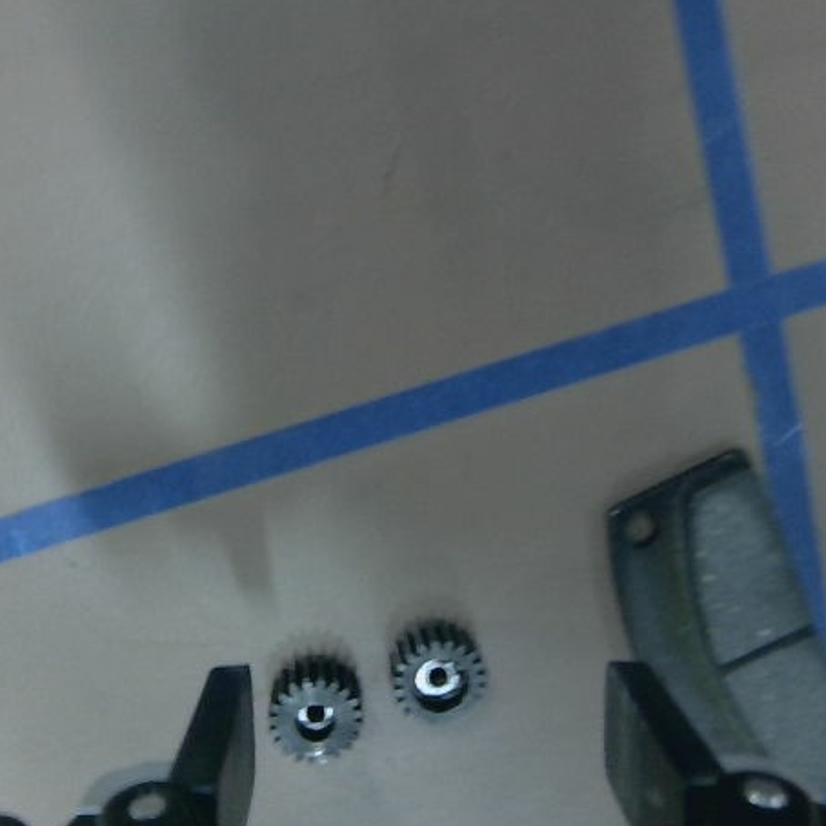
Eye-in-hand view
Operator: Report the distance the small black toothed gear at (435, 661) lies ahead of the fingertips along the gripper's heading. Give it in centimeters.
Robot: roughly 3.6 centimeters
